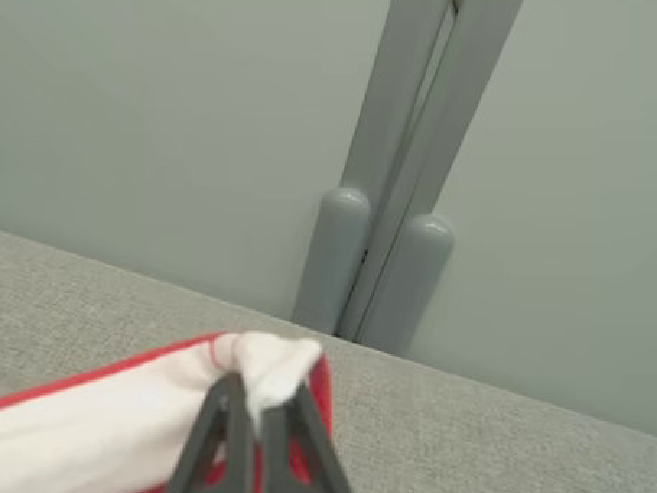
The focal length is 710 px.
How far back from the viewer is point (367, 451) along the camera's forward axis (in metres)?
0.23

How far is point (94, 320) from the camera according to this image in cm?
24.7

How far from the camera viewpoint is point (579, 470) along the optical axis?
9.96 inches

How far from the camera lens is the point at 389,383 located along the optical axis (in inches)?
10.42
